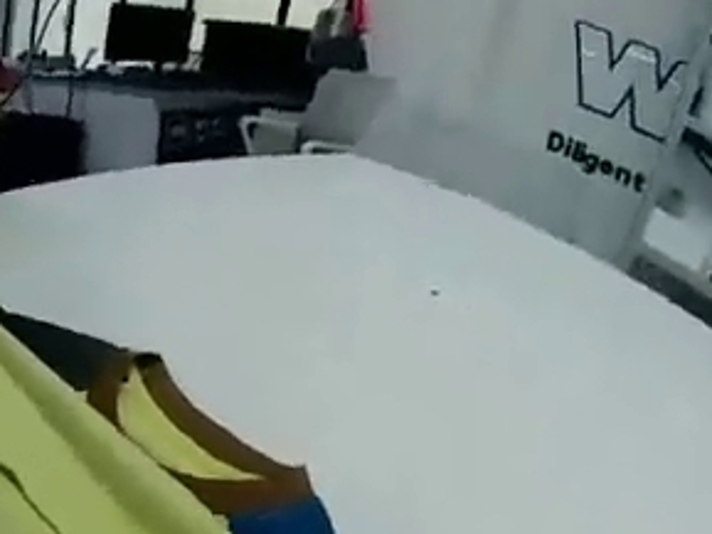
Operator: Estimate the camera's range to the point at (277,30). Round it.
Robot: Roughly 3.3m.
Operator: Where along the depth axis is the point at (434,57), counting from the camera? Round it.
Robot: Approximately 2.5m.
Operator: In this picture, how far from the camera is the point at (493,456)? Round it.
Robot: It's roughly 0.3m from the lens.
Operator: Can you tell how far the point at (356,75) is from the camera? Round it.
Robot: The camera is 2.3m from the point at (356,75).
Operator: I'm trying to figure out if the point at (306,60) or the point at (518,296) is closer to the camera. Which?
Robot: The point at (518,296) is nearer the lens.
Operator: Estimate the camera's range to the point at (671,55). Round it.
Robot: That's 2.1m.
